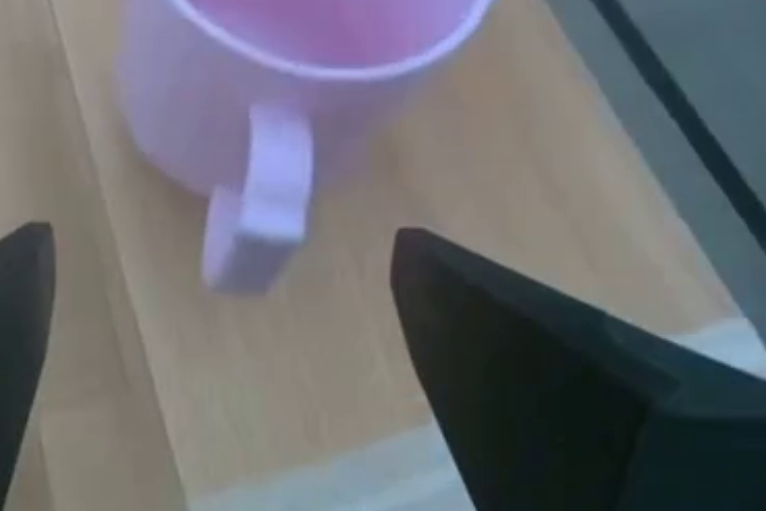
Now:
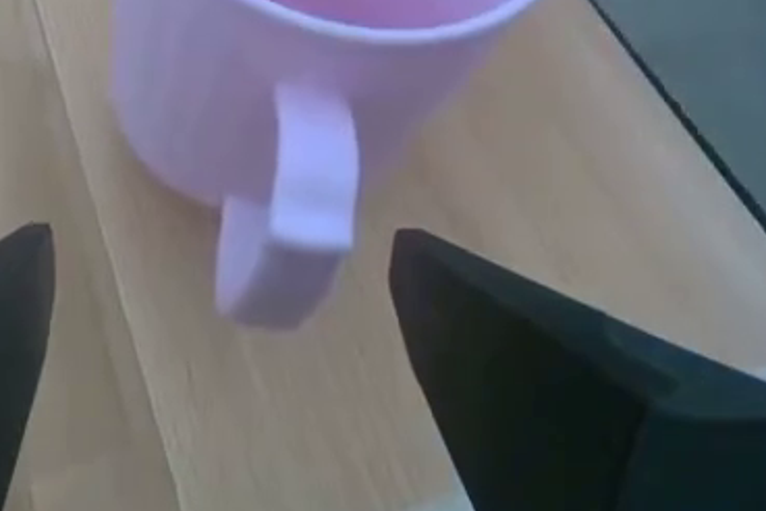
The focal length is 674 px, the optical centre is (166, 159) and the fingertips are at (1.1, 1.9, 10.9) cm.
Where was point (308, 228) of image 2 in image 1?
[270, 223]
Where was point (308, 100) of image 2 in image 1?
[275, 121]
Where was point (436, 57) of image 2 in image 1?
[380, 91]
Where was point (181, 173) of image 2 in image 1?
[178, 166]
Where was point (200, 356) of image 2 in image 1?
[190, 321]
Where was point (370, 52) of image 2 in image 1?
[327, 86]
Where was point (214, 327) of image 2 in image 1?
[203, 297]
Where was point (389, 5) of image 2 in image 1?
[354, 31]
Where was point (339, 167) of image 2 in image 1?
[297, 177]
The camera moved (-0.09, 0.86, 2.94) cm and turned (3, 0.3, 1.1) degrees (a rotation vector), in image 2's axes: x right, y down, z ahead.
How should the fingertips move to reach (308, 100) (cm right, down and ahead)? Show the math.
Match in image 1: (275, 121)
Lens distortion: small
Without the rotation = (275, 121) rotated by (-3, -0.3, -1.1) degrees = (271, 154)
Disparity in y = 154 - 100 = 54 px
Pixels from centre = 154 - 159 = -5 px
Depth = (focal length * move down - pixels from centre * move ahead) / disparity = (674 * 0.86 - (-5) * 2.94) / 54 = (579.64 - (-14.7)) / 54 = 594.34 / 54 = 11.0 cm
Right of the camera = (x - centre x) * depth / focal length = (308 - 166) * 11.0 / 674 = 2.3 cm
Down from the camera = (y - centre y) * depth / focal length = (100 - 159) * 11.0 / 674 = -1.0 cm
From the fingertips = (right, down, depth) - fingertips = (2.3, -1.0, 11.0) - (1.1, 1.9, 10.9) = (1.2, -2.9, 0.1) cm
Between the fingers? no
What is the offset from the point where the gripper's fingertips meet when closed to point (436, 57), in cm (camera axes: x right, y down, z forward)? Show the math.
Match in image 1: (380, 91)
Lens distortion: small
Without the rotation = (380, 91) rotated by (-3, -0.3, -1.1) degrees = (374, 123)
Disparity in y = 123 - 57 = 66 px
Pixels from centre = 123 - 159 = -36 px
Depth = (focal length * move down - pixels from centre * move ahead) / disparity = (674 * 0.86 - (-36) * 2.94) / 66 = (579.64 - (-105.84)) / 66 = 685.48 / 66 = 10.4 cm
Right of the camera = (x - centre x) * depth / focal length = (436 - 166) * 10.4 / 674 = 4.2 cm
Down from the camera = (y - centre y) * depth / focal length = (57 - 159) * 10.4 / 674 = -1.6 cm
From the fingertips = (right, down, depth) - fingertips = (4.2, -1.6, 10.4) - (1.1, 1.9, 10.9) = (3.1, -3.5, -0.5) cm
Between the fingers? no
